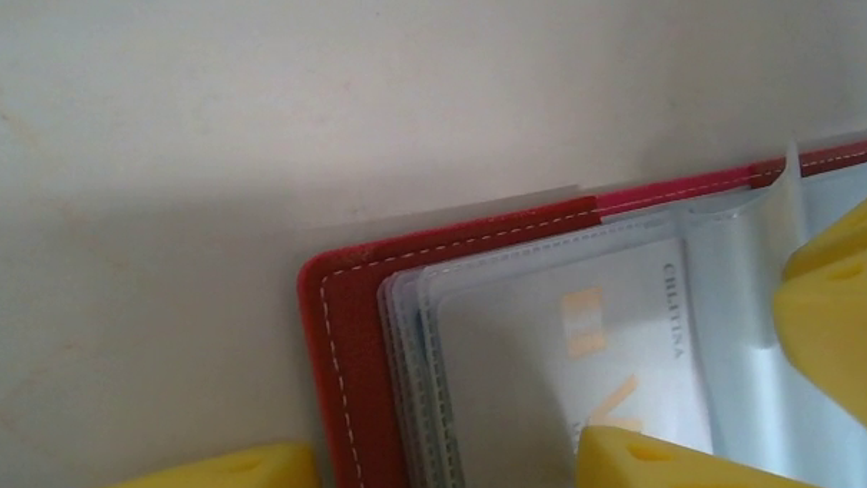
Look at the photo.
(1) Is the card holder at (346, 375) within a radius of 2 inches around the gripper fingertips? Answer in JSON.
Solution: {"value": true}
